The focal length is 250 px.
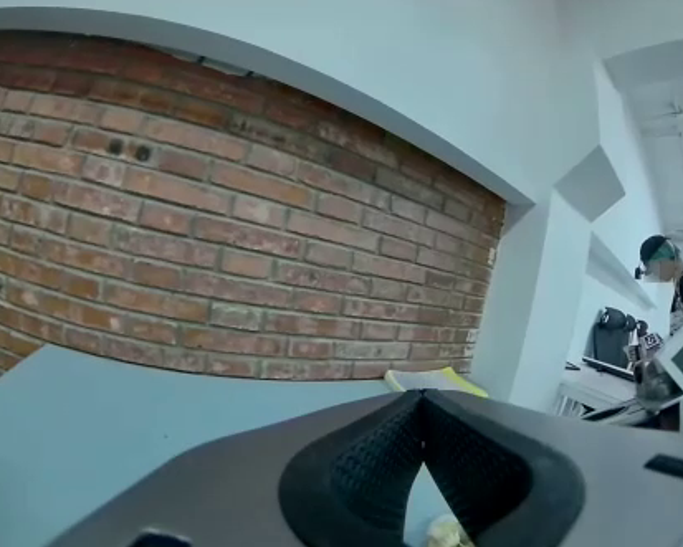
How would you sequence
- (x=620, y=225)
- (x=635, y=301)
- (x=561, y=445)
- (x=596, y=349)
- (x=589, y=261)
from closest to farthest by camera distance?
(x=561, y=445) → (x=620, y=225) → (x=589, y=261) → (x=596, y=349) → (x=635, y=301)

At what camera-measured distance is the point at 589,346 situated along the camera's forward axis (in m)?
1.27

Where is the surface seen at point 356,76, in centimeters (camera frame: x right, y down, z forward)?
(0.7, -40.1, 43.8)

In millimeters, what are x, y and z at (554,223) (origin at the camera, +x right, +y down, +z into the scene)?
(697, -170, 622)

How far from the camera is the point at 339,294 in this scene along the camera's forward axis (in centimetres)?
64.1

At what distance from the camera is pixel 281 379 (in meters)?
0.62

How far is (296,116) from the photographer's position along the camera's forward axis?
0.55 metres

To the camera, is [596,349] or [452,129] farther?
[596,349]

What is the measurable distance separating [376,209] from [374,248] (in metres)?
0.10

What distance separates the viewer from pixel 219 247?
544 millimetres

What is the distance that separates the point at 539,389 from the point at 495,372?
243 millimetres

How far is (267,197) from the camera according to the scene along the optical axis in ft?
1.84

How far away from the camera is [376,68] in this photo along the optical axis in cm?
44.5

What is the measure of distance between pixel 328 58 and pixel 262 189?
30.4cm

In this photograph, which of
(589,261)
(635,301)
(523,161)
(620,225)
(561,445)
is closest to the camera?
(561,445)

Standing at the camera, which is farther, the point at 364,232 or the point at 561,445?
the point at 364,232

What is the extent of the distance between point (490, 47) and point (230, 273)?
965 millimetres

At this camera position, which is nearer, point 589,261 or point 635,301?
point 589,261

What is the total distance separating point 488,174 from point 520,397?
77.4 cm

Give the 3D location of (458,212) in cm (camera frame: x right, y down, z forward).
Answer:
(36.8, -20.0, 72.3)

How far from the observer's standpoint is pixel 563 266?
661 millimetres

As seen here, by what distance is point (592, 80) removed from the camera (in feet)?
1.42

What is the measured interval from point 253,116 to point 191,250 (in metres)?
0.32
